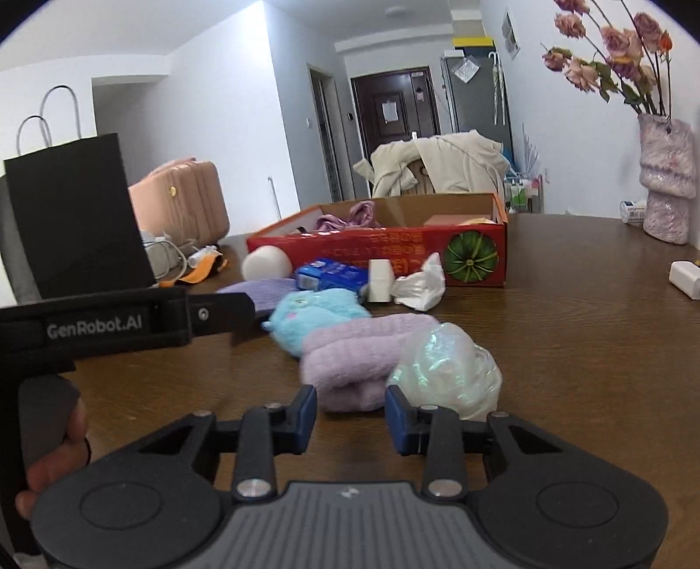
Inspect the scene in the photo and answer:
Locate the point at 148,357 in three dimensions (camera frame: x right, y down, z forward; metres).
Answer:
(-0.231, 0.046, 0.316)

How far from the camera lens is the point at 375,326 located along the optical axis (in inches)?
8.41

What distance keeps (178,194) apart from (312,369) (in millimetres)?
661

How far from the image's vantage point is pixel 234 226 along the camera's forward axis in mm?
3132

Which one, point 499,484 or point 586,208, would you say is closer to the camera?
point 499,484

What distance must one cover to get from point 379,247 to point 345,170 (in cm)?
395.8

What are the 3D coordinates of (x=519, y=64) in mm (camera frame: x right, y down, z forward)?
(1095, -1645, 1423)

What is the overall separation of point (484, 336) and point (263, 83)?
10.034 ft

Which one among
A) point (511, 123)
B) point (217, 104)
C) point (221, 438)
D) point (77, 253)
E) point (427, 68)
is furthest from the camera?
point (427, 68)

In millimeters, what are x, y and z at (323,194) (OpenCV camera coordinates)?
(-298, -1305, 3311)

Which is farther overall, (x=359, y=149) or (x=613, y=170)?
(x=359, y=149)

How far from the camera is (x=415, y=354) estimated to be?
0.524 feet

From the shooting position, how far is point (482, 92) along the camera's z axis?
220.6 centimetres

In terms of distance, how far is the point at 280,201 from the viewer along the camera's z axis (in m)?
2.86

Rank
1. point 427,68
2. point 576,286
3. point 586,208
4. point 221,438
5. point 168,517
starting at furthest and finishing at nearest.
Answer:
point 427,68 → point 586,208 → point 576,286 → point 221,438 → point 168,517

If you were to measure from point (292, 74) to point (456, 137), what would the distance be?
8.080 ft

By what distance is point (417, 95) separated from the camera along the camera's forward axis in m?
3.70

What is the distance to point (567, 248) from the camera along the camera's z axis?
396mm

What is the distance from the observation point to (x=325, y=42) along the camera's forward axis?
10.215 ft

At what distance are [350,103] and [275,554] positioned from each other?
4.93m

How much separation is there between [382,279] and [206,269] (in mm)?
358

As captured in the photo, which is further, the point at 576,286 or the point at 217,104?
the point at 217,104

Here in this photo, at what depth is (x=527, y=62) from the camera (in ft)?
4.13
